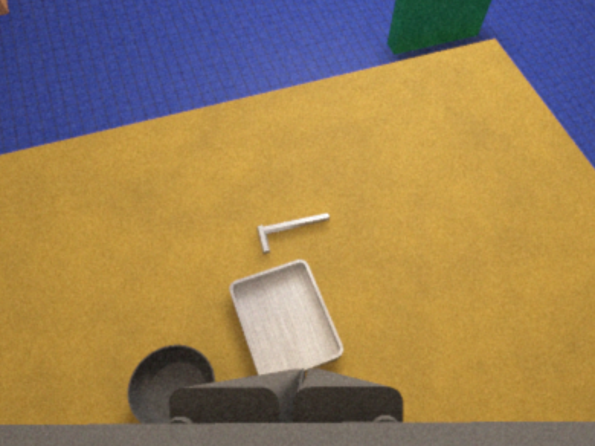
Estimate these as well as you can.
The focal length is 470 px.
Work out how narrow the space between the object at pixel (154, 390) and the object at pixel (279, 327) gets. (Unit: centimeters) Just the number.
3.7
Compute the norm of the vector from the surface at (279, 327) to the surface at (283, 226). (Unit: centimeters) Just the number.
11.2
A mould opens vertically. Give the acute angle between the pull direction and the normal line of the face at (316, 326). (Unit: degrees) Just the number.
1
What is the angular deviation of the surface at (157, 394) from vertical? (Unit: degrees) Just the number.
90
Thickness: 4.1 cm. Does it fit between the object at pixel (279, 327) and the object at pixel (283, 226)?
no
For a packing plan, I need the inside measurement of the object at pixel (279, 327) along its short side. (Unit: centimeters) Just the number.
7.7
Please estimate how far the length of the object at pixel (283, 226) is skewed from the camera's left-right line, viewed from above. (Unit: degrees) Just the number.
14
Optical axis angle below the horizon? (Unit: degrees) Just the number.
59
